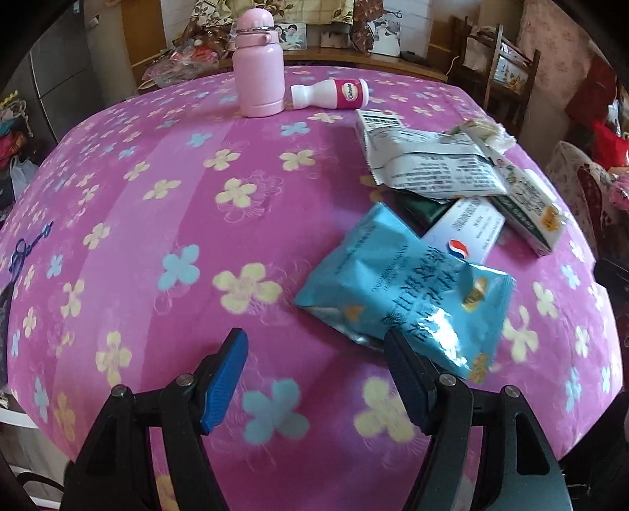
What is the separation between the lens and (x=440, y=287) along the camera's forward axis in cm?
11.9

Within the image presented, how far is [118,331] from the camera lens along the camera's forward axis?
129 mm

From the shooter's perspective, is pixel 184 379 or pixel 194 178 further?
pixel 194 178

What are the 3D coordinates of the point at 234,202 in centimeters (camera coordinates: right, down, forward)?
(-6.7, -5.7, 19.1)

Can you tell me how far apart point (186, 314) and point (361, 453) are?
0.134m

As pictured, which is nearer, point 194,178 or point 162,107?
point 194,178

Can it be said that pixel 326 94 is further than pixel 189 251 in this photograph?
Yes

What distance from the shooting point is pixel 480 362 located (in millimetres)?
105

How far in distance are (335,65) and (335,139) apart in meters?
1.288

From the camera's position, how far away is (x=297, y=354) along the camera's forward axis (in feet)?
0.425

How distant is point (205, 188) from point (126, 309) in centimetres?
13.0

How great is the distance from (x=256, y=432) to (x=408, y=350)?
0.293ft

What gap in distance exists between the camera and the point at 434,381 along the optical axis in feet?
0.237

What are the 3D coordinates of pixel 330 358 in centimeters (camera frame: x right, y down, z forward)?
(0.9, 4.9, 12.9)

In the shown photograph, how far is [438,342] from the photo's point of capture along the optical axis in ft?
0.356

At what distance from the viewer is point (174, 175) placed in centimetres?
21.7

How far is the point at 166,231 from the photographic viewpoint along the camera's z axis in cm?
17.5

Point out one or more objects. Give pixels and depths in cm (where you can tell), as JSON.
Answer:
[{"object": "pink flask", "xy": [258, 63]}, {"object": "small white-and-pink bottle", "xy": [334, 94], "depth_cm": 27.1}, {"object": "blue snack packet", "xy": [401, 283], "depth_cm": 12.1}, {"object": "pink flowered tablecloth", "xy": [157, 236], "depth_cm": 17.3}, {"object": "grey-white wrapper", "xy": [429, 165], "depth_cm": 16.3}, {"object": "white Pepsi-logo box", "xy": [464, 232], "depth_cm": 15.4}]
